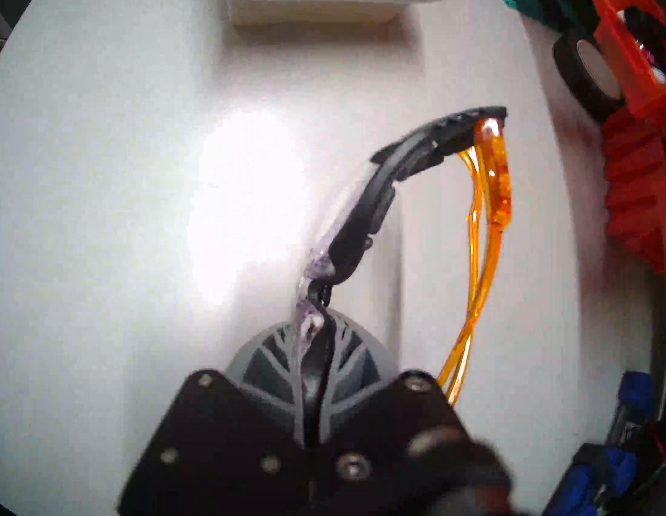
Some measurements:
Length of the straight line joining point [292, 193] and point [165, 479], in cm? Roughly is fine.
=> My estimate is 15 centimeters.
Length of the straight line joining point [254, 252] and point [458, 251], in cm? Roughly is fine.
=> My estimate is 13 centimeters.
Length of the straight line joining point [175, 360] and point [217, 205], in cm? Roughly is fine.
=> My estimate is 9 centimeters.
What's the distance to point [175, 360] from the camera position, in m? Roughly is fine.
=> Point [175, 360] sits about 0.15 meters away.
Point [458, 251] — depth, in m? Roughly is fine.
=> The camera is 0.20 meters from point [458, 251].
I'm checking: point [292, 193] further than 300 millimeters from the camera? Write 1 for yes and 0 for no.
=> 0
